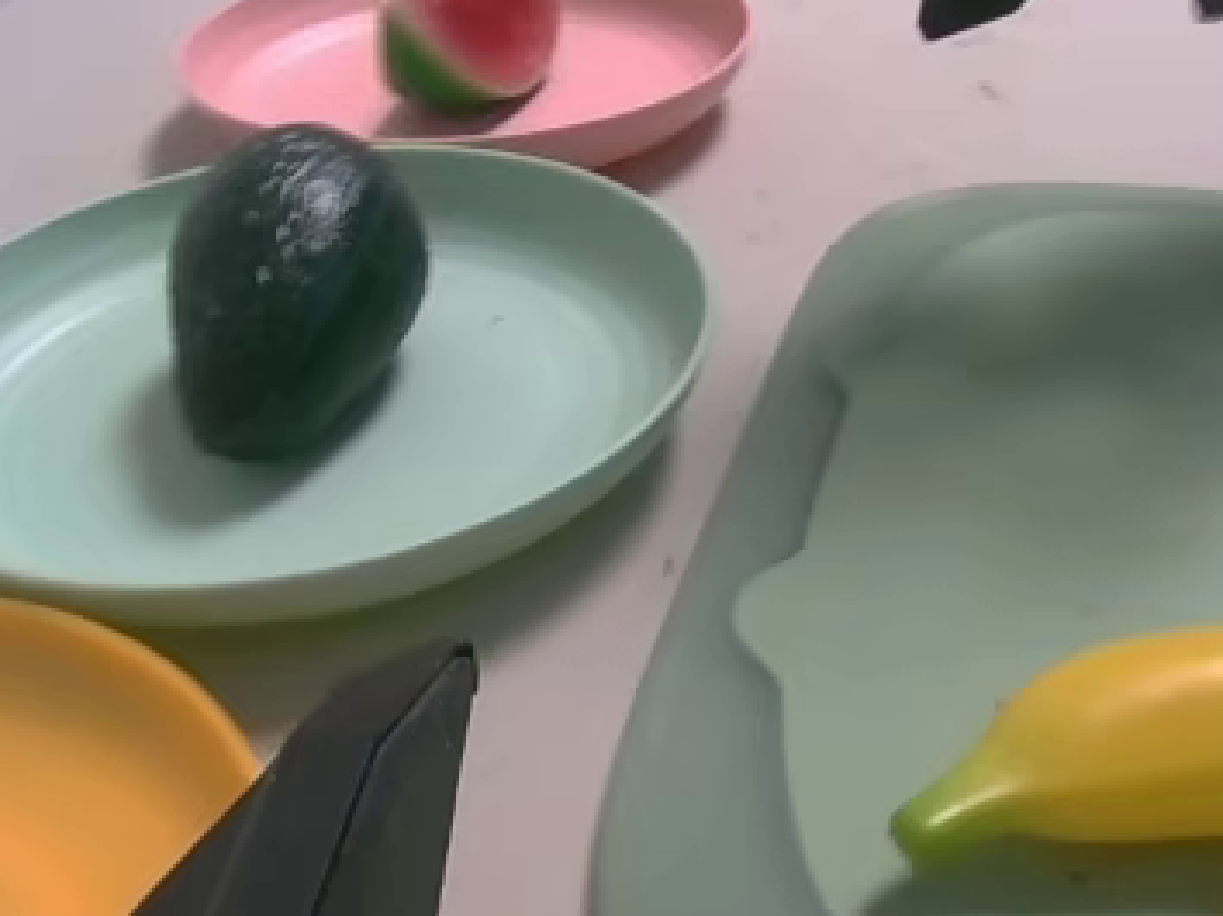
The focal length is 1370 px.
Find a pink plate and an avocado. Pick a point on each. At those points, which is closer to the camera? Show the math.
Pink plate: at (651, 53), depth ≈ 49.5 cm
Avocado: at (298, 250), depth ≈ 30.0 cm
Comparison: 30.0 < 49.5
Closer to the camera: avocado
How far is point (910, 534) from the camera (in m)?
0.295
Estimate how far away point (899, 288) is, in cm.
37.4
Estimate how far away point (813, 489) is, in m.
0.308
